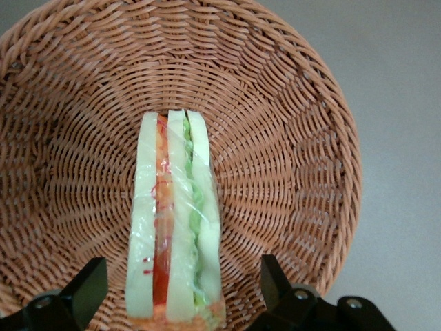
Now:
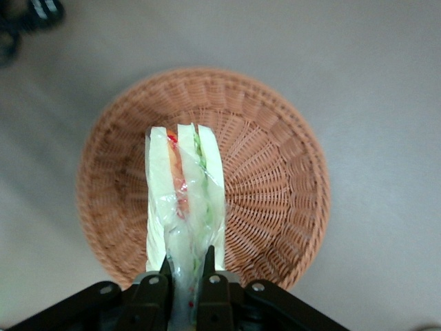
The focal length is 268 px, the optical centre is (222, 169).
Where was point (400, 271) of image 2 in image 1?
[426, 302]
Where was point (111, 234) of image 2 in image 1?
[19, 241]
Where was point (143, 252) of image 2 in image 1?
[74, 269]
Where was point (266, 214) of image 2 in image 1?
[261, 219]
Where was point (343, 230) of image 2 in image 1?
[359, 246]
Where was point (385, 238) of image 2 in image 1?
[410, 258]
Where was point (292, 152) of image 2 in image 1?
[308, 129]
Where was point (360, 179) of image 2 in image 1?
[385, 178]
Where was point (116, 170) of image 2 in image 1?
[34, 139]
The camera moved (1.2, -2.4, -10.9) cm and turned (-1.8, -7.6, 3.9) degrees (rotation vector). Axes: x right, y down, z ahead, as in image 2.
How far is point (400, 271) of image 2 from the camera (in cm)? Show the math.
Same point in image 1: (426, 302)
Lens distortion: small
Without the rotation = (426, 302) rotated by (1.8, 7.6, -3.9) degrees = (495, 290)
Shift in x = 495 - 400 = 95 px
Pixels from centre = 495 - 222 = 273 px
Depth = (focal length * move right - pixels from centre * move ahead) / shift = (268 * 1.2 - 273 * (-10.9)) / 95 = (321.6 - (-2975.7)) / 95 = 3297.3 / 95 = 34.7 cm
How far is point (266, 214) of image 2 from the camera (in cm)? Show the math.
Same point in image 1: (261, 219)
Lens distortion: small
Without the rotation = (261, 219) rotated by (1.8, 7.6, -3.9) degrees = (301, 208)
Shift in x = 301 - 266 = 35 px
Pixels from centre = 301 - 222 = 79 px
Depth = (focal length * move right - pixels from centre * move ahead) / shift = (268 * 1.2 - 79 * (-10.9)) / 35 = (321.6 - (-861.1)) / 35 = 1182.7 / 35 = 33.8 cm
